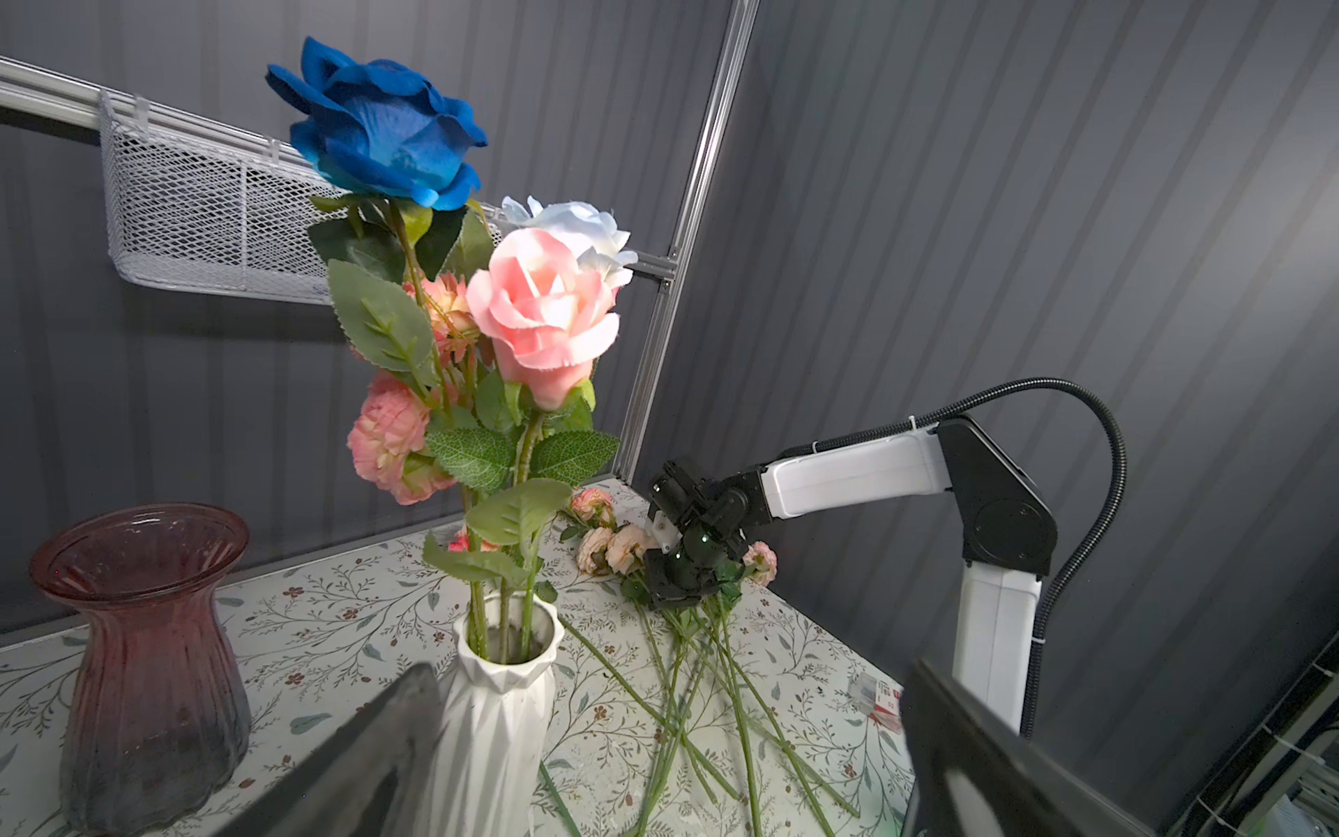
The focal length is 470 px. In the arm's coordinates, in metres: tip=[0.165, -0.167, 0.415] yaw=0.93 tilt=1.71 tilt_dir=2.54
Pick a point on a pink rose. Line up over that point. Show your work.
Pink rose: at (541, 303)
Going straight down, the gripper lands: below the image
Gap right in the image ≈ -0.059 m
Gap up in the image ≈ 0.097 m
Image right, in the arm's axes = (cos(yaw), sin(yaw)) = (cos(0.93), sin(0.93)) = (0.598, 0.802)
Image up, in the arm's axes = (-sin(yaw), cos(yaw)) = (-0.802, 0.598)
Move = gap right * image right + gap up * image up = -0.059 * (0.598, 0.802) + 0.097 * (-0.802, 0.598) = (-0.113, 0.011) m
New position = tip + move = (0.165, -0.167) + (-0.113, 0.011) = (0.052, -0.156) m
Length of the move = sqrt((-0.113)^2 + 0.011^2) = 0.114 m
Already lined up (within 0.02 m)? 0.114 >= 0.02, so no
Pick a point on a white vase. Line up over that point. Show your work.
White vase: at (499, 699)
Going straight down, the gripper lands: below the image
Gap right in the image ≈ -0.058 m
Gap up in the image ≈ 0.156 m
Image right, in the arm's axes = (cos(yaw), sin(yaw)) = (cos(0.93), sin(0.93)) = (0.598, 0.802)
Image up, in the arm's axes = (-sin(yaw), cos(yaw)) = (-0.802, 0.598)
Move = gap right * image right + gap up * image up = -0.058 * (0.598, 0.802) + 0.156 * (-0.802, 0.598) = (-0.160, 0.047) m
New position = tip + move = (0.165, -0.167) + (-0.160, 0.047) = (0.005, -0.120) m
Length of the move = sqrt((-0.160)^2 + 0.047^2) = 0.167 m
Already lined up (within 0.02 m)? 0.167 >= 0.02, so no
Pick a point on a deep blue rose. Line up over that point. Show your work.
Deep blue rose: at (383, 134)
Going straight down, the gripper lands: below the image
Gap right in the image ≈ -0.137 m
Gap up in the image ≈ 0.136 m
Image right, in the arm's axes = (cos(yaw), sin(yaw)) = (cos(0.93), sin(0.93)) = (0.598, 0.802)
Image up, in the arm's axes = (-sin(yaw), cos(yaw)) = (-0.802, 0.598)
Move = gap right * image right + gap up * image up = -0.137 * (0.598, 0.802) + 0.136 * (-0.802, 0.598) = (-0.191, -0.029) m
New position = tip + move = (0.165, -0.167) + (-0.191, -0.029) = (-0.026, -0.196) m
Length of the move = sqrt((-0.191)^2 + (-0.029)^2) = 0.193 m
Already lined up (within 0.02 m)? 0.193 >= 0.02, so no
